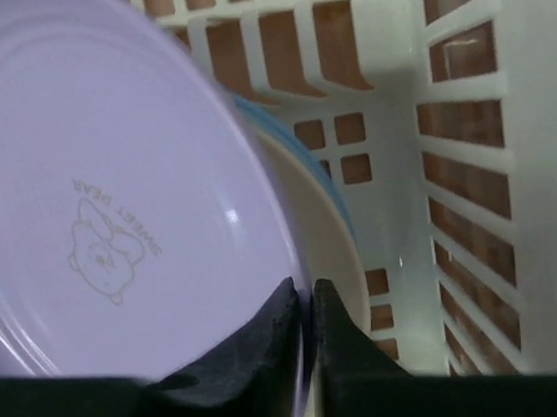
How far from the camera would you say the lavender plate at pixel (78,181) is?
around 0.186 m

What is the true 3D distance from the lavender plate at pixel (78,181) to the point at (362,360)?
around 0.140 m

Tell me the distance between the camera and the point at (446,236).
around 0.214 m

